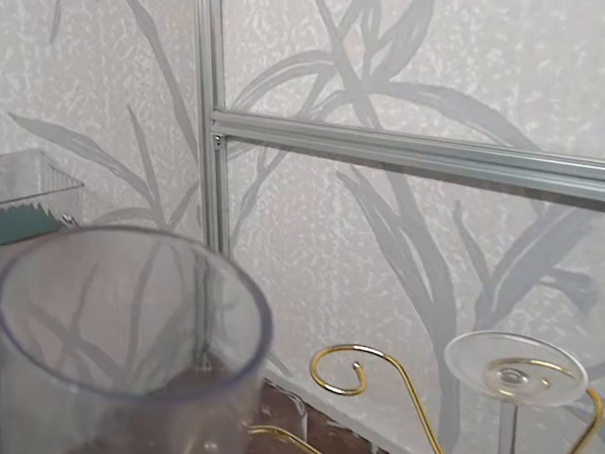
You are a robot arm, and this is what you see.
Depth of the surface at column 108, row 79 minus depth of the surface at column 568, row 114 in centimeters? No need to be exact. Answer in JSON. -> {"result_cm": 12}
Depth estimate for the surface at column 185, row 23, please. I need it in centimeters. No need to be exact. Answer in JSON. -> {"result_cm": 84}
Is it the surface at column 246, row 199 or the surface at column 14, row 333 that's closer to the camera? Answer in JSON. -> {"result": "surface at column 14, row 333"}
